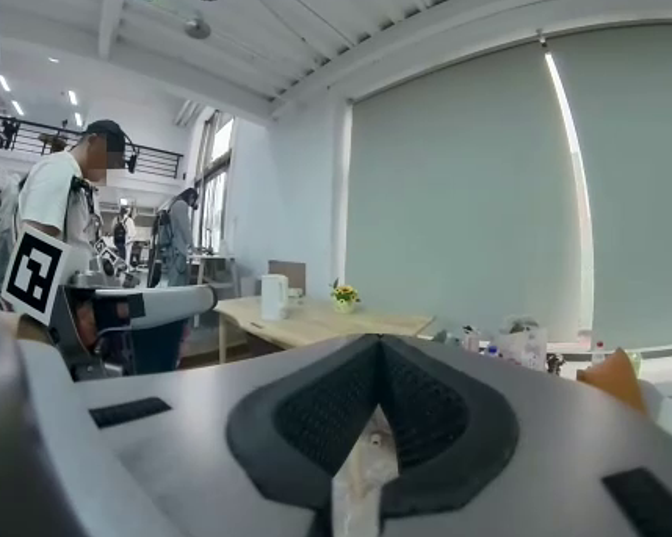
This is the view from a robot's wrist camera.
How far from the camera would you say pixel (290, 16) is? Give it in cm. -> 123.4 centimetres.
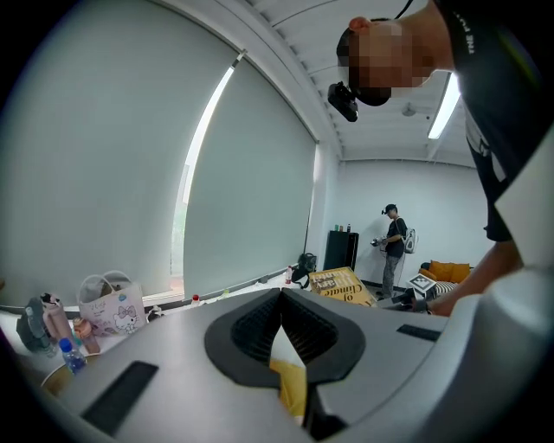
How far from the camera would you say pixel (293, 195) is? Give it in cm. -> 155.1 centimetres.
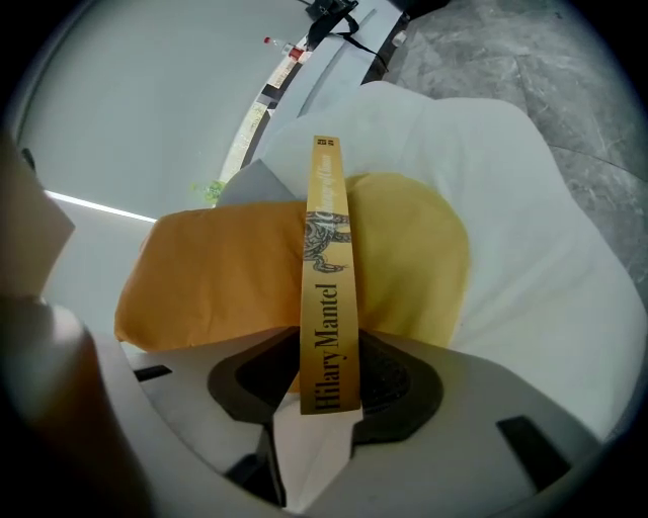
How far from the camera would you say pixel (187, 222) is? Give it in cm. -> 27.4 centimetres.
